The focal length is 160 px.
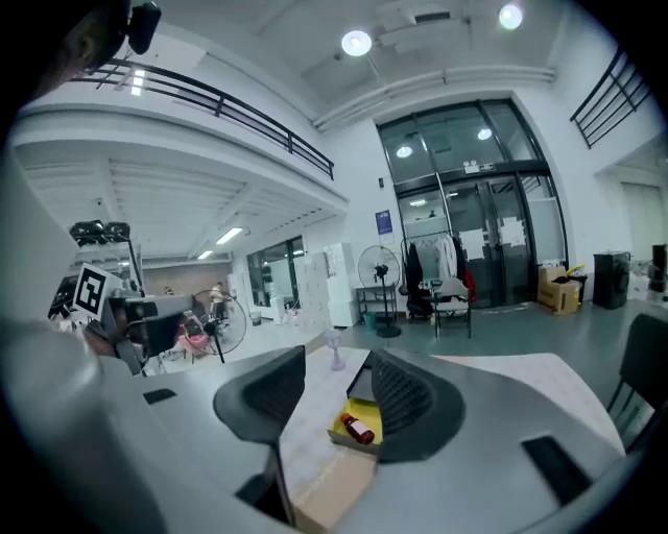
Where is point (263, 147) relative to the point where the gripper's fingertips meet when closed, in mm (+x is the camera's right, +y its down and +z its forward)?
(-882, -1551, 1430)

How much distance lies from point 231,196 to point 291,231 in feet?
7.22

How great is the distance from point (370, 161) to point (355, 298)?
124.34 inches

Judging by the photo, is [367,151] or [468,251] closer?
[468,251]

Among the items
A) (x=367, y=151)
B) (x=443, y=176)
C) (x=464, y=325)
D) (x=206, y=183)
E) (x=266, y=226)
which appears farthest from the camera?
(x=266, y=226)

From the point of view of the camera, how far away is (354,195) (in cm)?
346.1

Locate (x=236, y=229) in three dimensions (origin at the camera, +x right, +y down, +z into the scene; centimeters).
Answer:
(-213.2, -86.3, 298.2)

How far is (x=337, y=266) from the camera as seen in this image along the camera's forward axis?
3.39 m

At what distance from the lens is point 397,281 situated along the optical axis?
314.3 centimetres

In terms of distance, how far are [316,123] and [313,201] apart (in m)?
2.66

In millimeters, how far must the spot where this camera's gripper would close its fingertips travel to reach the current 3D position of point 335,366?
692

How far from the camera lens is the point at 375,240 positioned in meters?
3.31

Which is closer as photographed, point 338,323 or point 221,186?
point 221,186

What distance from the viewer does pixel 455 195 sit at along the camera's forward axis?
105.70 inches

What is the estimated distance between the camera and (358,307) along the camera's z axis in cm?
336.2

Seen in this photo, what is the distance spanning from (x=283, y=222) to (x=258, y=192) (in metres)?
2.15

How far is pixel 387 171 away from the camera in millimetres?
3023

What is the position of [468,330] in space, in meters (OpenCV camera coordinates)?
(2.081, 0.946, 1.988)

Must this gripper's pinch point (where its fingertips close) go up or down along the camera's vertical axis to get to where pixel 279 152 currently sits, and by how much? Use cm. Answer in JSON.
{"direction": "up", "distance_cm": 161.4}

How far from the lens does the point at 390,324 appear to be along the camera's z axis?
2.80m

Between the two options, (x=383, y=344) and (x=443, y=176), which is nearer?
(x=383, y=344)

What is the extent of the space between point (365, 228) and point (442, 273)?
5.925 ft

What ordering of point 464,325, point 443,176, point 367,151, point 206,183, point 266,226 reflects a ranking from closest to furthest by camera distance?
point 206,183 → point 464,325 → point 443,176 → point 367,151 → point 266,226

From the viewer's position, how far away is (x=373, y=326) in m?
2.84

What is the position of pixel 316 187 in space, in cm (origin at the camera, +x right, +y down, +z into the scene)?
(-34.8, -146.0, 256.6)

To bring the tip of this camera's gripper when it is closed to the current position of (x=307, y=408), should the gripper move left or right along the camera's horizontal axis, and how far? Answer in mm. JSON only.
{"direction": "left", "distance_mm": 97}

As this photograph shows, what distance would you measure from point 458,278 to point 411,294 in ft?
3.01
